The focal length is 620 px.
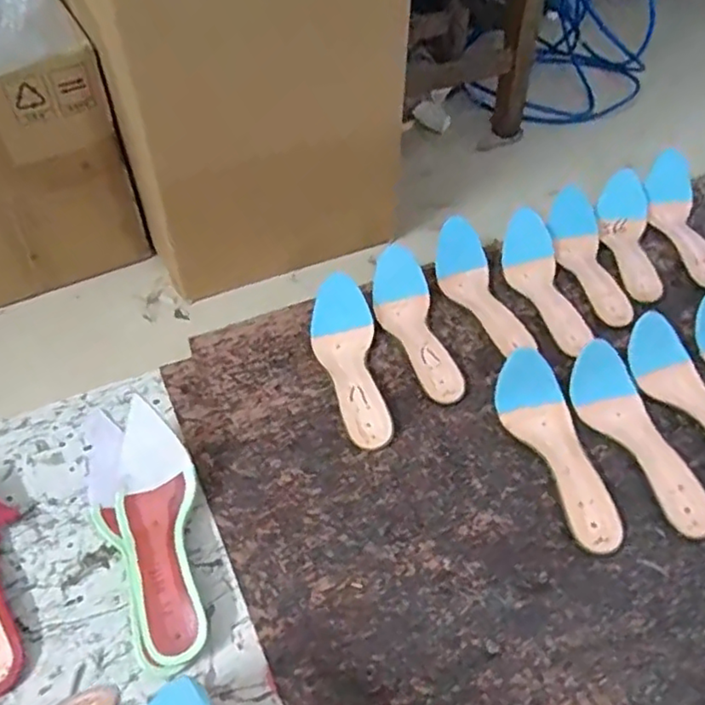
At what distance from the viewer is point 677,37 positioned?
4.052 feet

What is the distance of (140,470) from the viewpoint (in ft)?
1.979

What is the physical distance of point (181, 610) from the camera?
53.7 cm

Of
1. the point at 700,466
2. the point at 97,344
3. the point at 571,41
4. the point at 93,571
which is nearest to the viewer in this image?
the point at 93,571

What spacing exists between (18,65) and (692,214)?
3.043 ft

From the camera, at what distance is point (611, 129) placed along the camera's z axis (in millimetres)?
1187

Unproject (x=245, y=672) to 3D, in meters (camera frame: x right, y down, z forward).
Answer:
(-0.090, 0.269, 0.522)

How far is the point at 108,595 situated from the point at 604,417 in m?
0.538

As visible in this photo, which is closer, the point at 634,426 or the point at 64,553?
the point at 64,553

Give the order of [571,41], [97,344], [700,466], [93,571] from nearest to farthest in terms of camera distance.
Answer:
1. [93,571]
2. [700,466]
3. [97,344]
4. [571,41]

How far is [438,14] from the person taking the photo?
1.136 metres

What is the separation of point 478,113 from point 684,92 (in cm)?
43.7

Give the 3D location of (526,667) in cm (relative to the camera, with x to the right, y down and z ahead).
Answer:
(14.7, 26.6, 52.5)

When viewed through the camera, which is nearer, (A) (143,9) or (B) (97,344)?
(A) (143,9)

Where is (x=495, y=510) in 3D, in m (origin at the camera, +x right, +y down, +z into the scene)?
(0.145, 0.159, 0.625)

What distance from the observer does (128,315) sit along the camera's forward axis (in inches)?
31.86

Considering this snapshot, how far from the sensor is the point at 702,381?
712mm

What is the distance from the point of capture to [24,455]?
66.5 centimetres

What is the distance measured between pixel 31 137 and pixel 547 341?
25.63 inches

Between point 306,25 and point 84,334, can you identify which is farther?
point 84,334

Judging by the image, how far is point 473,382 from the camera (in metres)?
0.737

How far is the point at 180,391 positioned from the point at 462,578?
371 millimetres

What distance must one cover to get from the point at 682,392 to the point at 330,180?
51.3 centimetres
